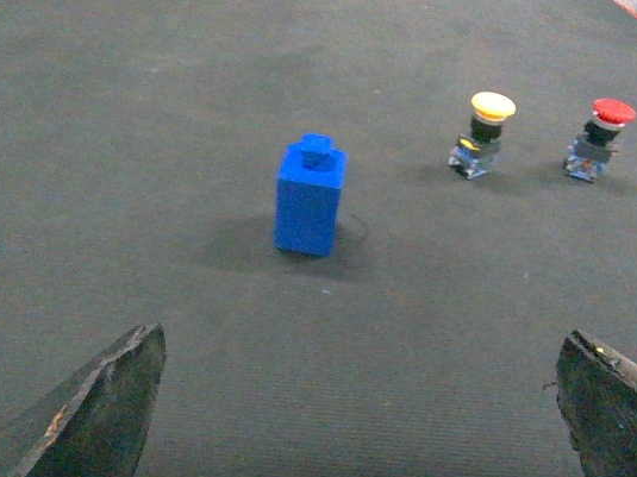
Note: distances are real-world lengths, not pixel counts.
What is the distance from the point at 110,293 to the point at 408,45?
637 millimetres

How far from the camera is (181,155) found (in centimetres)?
47.2

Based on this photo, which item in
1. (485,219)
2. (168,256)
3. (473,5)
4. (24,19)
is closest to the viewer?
(168,256)

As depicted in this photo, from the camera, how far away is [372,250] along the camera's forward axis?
39.5cm

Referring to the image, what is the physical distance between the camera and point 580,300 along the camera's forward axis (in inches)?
14.86

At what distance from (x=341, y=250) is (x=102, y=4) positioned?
2.138 feet

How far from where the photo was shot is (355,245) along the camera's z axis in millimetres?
398

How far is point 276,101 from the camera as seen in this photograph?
1.891 feet

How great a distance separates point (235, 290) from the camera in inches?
13.79

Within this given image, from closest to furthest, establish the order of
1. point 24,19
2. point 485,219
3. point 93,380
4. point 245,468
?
point 93,380 → point 245,468 → point 485,219 → point 24,19

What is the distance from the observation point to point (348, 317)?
34.4cm

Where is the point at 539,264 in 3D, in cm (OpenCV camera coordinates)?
(18.7, 2.2, 40.4)

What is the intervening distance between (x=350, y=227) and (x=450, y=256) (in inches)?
3.42

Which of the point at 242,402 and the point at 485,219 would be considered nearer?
the point at 242,402

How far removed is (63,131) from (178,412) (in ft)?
1.112

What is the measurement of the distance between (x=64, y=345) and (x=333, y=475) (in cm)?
18.5

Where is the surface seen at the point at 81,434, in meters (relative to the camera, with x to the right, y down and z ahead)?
(-0.036, 0.030, 0.072)

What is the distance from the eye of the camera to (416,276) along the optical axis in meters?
0.380

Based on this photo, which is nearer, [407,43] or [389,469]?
[389,469]

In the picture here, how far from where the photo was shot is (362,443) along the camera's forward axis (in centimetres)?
28.2

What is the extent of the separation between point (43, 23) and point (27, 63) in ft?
0.464

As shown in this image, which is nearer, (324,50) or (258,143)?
(258,143)

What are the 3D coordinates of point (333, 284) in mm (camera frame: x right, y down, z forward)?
(12, 35, 364)
